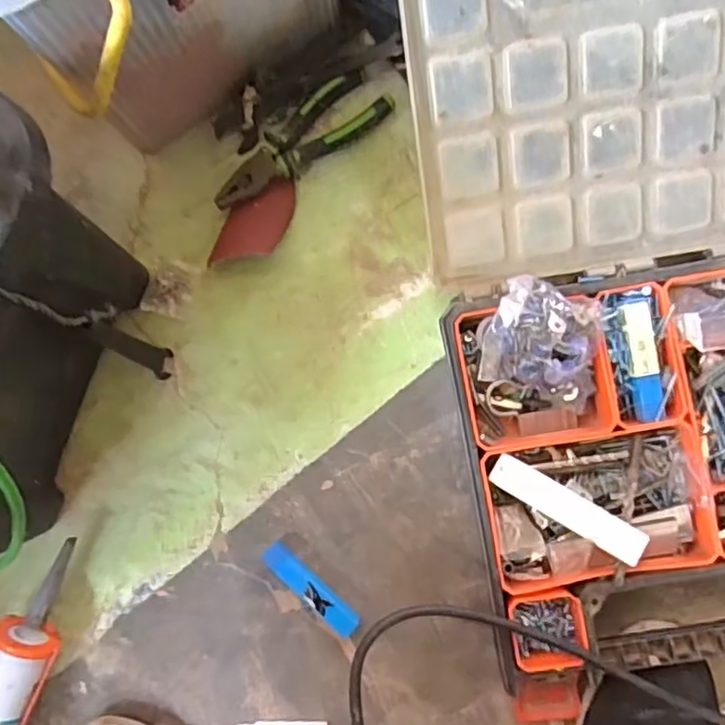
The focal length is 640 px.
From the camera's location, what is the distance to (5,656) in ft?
1.646

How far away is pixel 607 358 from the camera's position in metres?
0.490

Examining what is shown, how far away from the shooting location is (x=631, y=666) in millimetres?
485

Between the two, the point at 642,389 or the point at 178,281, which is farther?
the point at 178,281

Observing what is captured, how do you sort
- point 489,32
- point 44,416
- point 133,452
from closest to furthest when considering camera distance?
point 489,32, point 44,416, point 133,452

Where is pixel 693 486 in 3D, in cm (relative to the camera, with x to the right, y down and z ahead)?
(25.2, 9.4, 48.5)

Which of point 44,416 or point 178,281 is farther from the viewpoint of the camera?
point 178,281

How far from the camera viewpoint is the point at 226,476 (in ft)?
1.815

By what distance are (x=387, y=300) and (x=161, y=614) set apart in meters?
0.332

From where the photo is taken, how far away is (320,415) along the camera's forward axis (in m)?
0.552

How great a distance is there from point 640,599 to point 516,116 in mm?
399

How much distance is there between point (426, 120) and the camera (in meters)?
0.465

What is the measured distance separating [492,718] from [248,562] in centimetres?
23.9

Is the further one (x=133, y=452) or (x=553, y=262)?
(x=133, y=452)

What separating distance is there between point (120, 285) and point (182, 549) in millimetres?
230

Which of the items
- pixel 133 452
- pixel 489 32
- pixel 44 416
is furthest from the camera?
pixel 133 452

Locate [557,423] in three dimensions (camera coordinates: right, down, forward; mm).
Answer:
(159, 49, 519)

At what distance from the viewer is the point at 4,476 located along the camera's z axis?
0.356 m

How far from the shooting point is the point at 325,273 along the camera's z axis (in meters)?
0.562

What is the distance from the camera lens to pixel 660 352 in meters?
0.492

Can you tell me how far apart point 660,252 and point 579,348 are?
0.371 ft

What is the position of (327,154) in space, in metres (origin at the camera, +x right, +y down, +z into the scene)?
(-0.031, -0.186, 0.569)

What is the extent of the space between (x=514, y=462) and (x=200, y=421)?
269 millimetres
